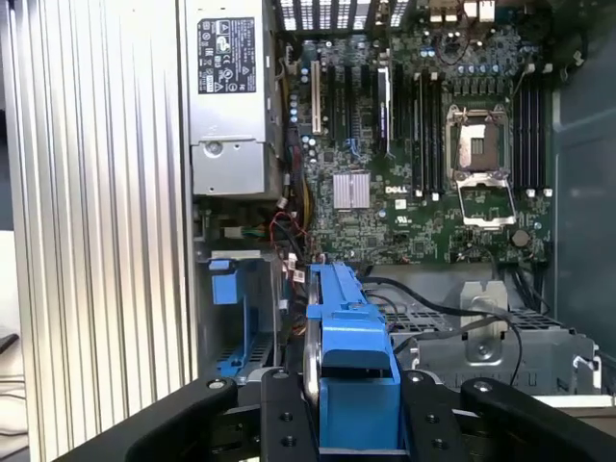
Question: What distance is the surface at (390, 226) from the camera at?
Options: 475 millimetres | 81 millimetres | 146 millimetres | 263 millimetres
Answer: 475 millimetres

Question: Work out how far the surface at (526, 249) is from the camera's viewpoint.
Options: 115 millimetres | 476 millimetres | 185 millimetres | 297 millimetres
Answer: 476 millimetres

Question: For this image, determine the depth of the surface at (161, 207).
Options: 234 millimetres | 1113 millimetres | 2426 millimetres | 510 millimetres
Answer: 510 millimetres

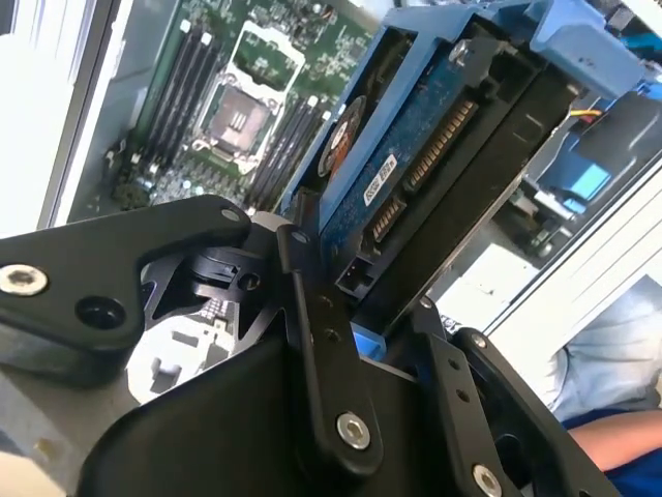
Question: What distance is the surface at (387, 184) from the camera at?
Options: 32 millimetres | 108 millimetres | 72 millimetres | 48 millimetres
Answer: 108 millimetres

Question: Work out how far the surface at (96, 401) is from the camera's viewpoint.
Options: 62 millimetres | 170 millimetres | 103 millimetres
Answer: 62 millimetres

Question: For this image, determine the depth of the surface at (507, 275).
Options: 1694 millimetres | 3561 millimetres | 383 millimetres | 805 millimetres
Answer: 383 millimetres

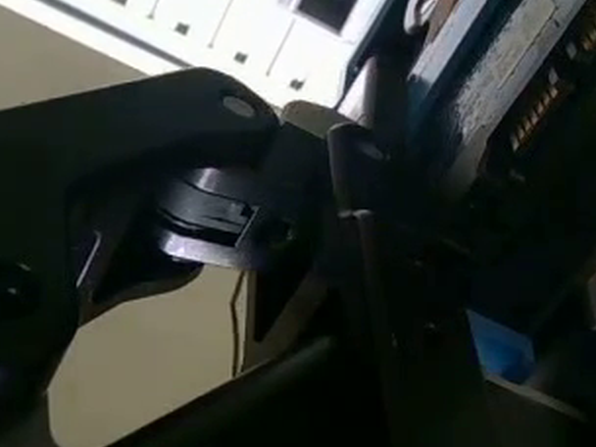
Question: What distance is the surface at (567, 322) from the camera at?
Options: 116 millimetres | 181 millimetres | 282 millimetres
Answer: 116 millimetres

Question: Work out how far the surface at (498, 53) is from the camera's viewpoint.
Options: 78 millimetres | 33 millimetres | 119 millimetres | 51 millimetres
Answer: 119 millimetres

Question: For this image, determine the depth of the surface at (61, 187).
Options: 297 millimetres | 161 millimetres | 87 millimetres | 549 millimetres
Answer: 87 millimetres

